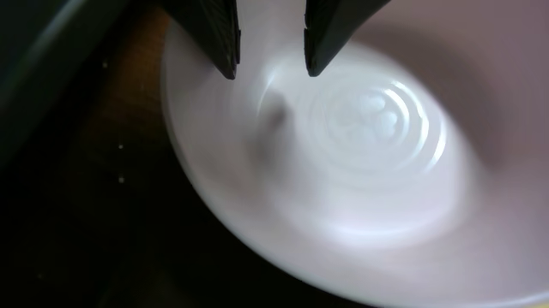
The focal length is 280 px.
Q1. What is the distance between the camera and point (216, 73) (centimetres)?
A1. 12.2 cm

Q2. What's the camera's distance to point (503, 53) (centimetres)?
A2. 13.1 cm

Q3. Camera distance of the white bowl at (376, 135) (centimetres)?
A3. 12.2 cm

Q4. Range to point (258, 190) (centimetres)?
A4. 11.2 cm

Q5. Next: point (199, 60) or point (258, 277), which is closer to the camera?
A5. Point (258, 277)

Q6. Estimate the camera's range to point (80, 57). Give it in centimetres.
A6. 12.1 cm

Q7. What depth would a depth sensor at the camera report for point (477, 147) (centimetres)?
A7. 12.3 cm

